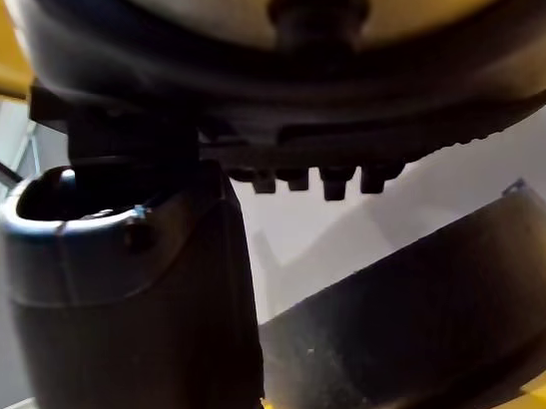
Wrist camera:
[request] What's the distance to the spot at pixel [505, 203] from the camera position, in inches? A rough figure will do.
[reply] 3in
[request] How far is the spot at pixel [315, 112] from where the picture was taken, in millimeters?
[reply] 55mm
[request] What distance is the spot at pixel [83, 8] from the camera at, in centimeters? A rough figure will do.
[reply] 8cm
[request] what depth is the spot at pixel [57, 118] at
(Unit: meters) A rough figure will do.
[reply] 0.06m
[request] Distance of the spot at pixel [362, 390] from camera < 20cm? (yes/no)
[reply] Yes
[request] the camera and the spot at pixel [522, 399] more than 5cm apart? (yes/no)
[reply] Yes
